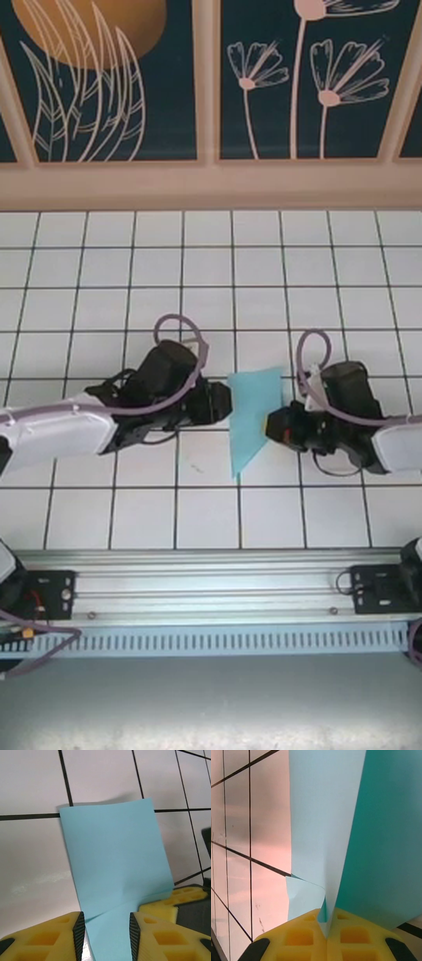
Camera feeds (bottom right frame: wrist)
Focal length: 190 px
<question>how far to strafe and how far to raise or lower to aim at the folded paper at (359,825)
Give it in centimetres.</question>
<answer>1.6cm to the right; 4.4cm up</answer>
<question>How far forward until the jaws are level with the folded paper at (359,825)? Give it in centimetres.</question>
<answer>1.6cm</answer>
